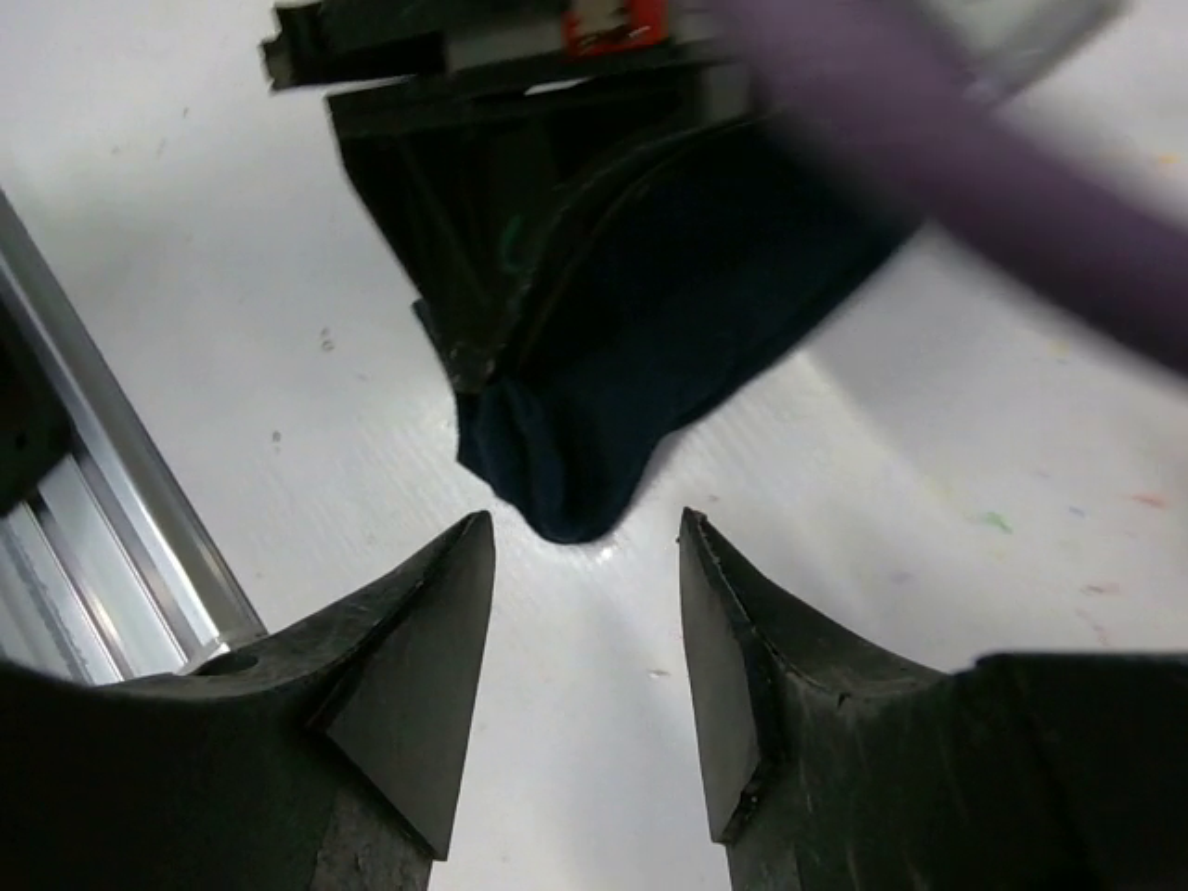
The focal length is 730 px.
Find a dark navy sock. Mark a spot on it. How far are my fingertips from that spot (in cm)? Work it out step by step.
Where the fingertips would meet: at (583, 532), depth ≈ 14.9 cm
Dark navy sock: at (728, 251), depth ≈ 22.2 cm
Forward = object depth − fingertip depth = 22.2 − 14.9 = 7.3 cm
Right of the fingertips ≈ 4.2 cm
Down from the fingertips ≈ -7.6 cm
Distance = √(forward² + right² + down²) = √(7.3² + 4.2² + (-7.6)²) = 11.3 cm
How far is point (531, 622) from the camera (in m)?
0.237
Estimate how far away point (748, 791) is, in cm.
7.4
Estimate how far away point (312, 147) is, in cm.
27.2
